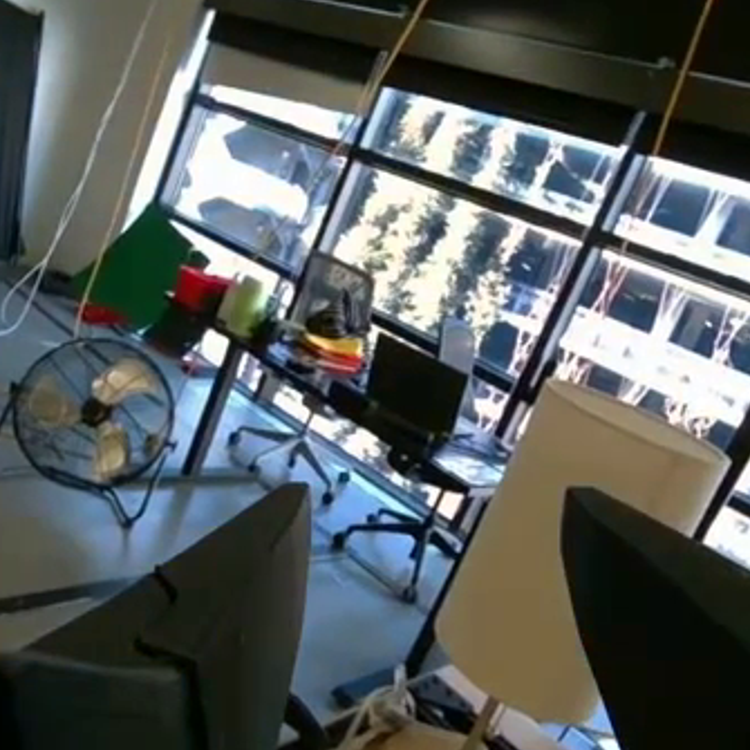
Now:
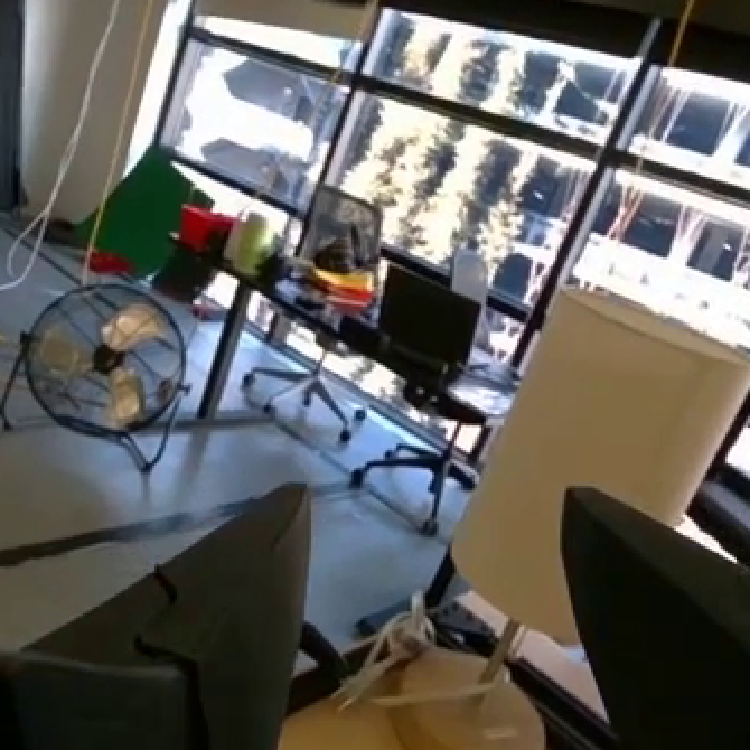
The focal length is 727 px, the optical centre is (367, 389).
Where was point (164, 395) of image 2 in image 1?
[150, 450]
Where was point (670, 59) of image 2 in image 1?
[654, 149]
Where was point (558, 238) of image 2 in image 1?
[544, 309]
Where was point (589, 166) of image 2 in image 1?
[576, 242]
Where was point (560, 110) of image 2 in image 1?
[549, 187]
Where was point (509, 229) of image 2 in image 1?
[496, 298]
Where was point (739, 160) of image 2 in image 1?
[721, 242]
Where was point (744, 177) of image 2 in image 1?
[725, 259]
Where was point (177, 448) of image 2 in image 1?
[160, 505]
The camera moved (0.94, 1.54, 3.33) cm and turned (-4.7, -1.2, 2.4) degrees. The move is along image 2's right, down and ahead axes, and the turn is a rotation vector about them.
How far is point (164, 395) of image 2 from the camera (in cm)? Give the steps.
In image 1: (150, 450)
Lens distortion: small
With the camera's turn undone = (150, 450) rotated by (4.7, 1.2, -2.4) degrees = (169, 399)
Parallax in x = 169 - 164 = 5 px, too small to triangulate
Estimated depth ≈ 281.5 cm
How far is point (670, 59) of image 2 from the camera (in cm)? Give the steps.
In image 1: (654, 149)
Lens distortion: small
With the camera's turn undone = (654, 149) rotated by (4.7, 1.2, -2.4) degrees = (669, 66)
Parallax in y = 66 - 59 = 7 px, too small to triangulate
Estimated depth ≈ 318.2 cm
